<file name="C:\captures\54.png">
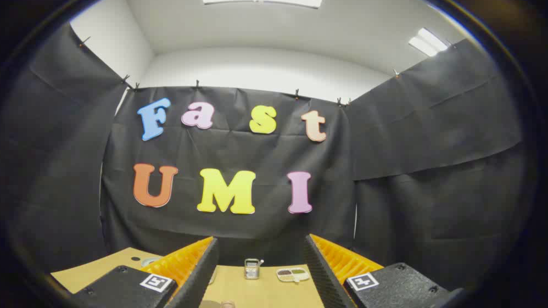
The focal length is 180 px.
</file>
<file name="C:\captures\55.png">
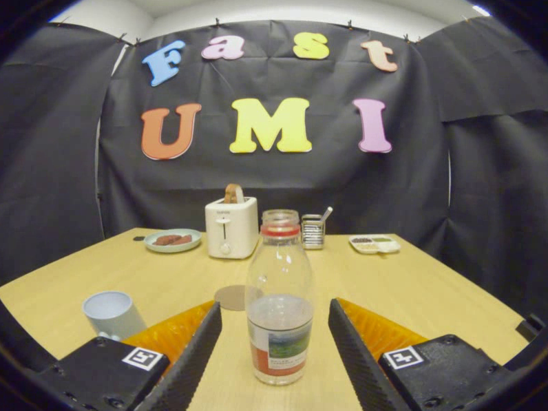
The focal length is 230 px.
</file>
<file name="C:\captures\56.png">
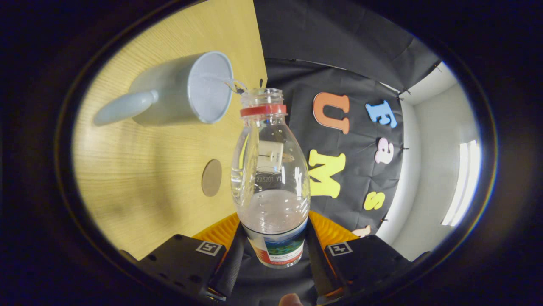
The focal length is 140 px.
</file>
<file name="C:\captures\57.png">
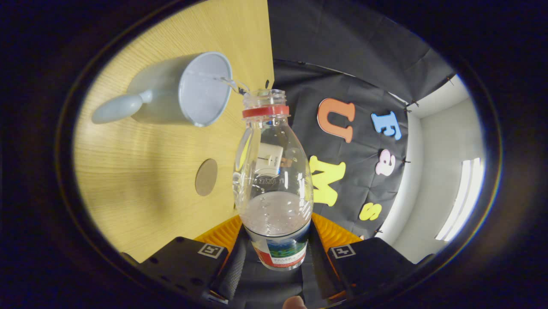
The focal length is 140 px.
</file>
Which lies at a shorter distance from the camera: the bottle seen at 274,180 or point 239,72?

the bottle seen at 274,180

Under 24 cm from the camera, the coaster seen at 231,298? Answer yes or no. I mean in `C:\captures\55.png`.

no

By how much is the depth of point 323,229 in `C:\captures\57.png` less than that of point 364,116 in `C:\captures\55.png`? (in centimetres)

76.8 cm

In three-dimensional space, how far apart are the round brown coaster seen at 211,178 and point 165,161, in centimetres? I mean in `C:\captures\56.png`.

approximately 17.0 cm

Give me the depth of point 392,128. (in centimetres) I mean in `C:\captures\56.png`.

approximately 97.1 cm

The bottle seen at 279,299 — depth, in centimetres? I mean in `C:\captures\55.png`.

approximately 16.2 cm

